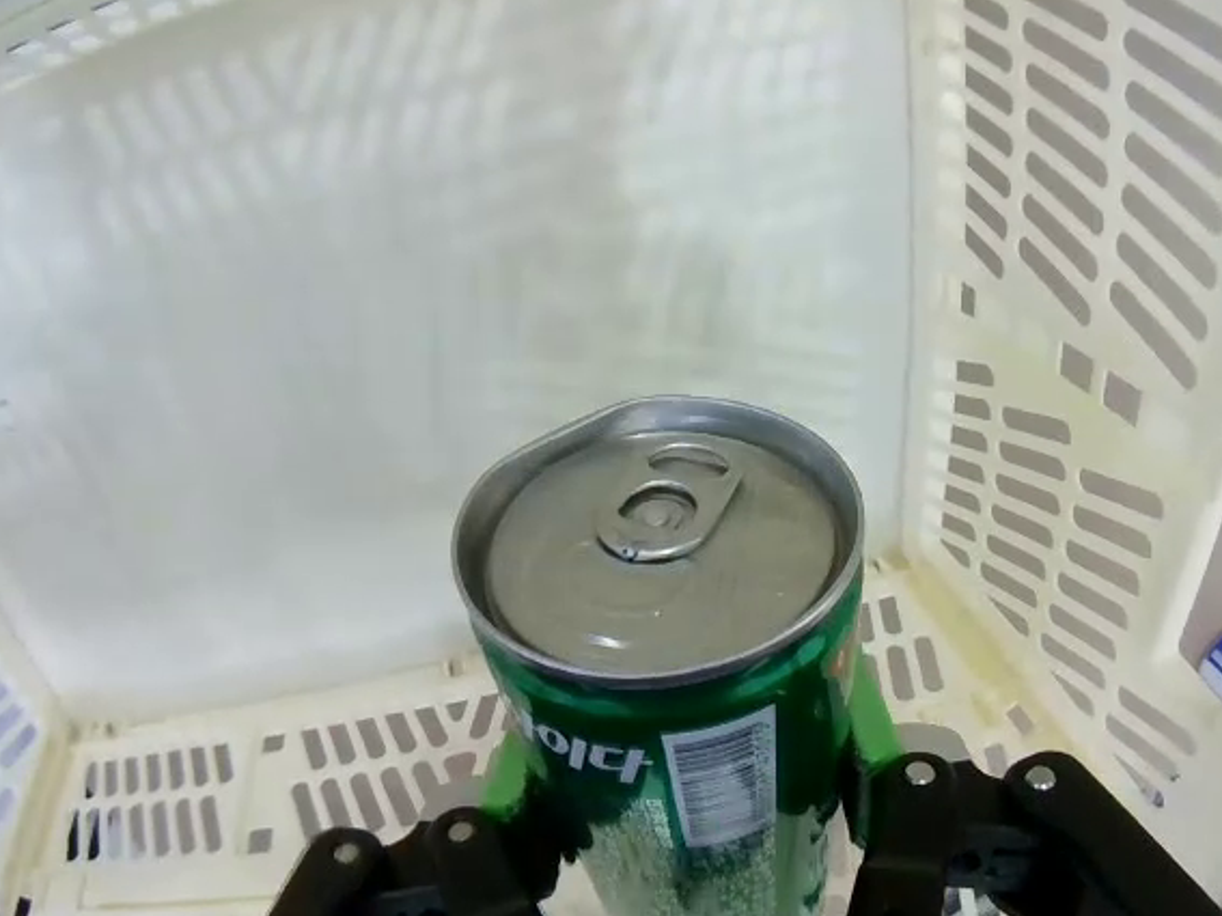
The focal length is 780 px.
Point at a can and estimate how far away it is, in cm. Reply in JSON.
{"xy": [658, 559], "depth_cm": 10.0}
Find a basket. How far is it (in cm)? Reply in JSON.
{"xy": [326, 225], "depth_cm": 19.5}
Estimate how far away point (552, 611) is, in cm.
9.7
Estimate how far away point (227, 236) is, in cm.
18.9
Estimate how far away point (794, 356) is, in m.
0.25
